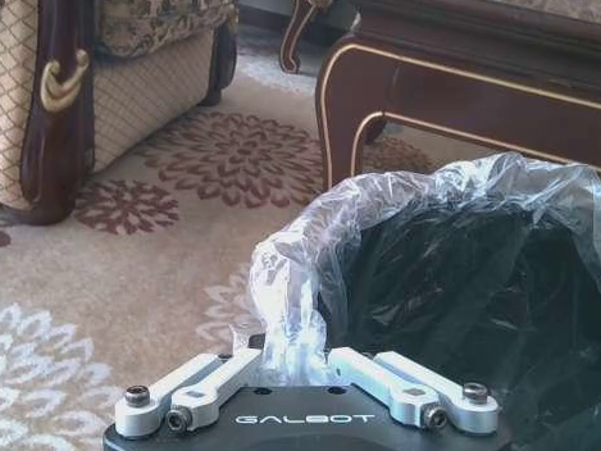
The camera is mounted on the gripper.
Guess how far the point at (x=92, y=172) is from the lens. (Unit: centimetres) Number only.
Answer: 99.0
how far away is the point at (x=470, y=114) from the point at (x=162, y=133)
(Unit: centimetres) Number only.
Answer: 82.2
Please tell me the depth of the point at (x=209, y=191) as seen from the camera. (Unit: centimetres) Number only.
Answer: 112.3
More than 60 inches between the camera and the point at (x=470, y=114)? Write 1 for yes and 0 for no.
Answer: 0
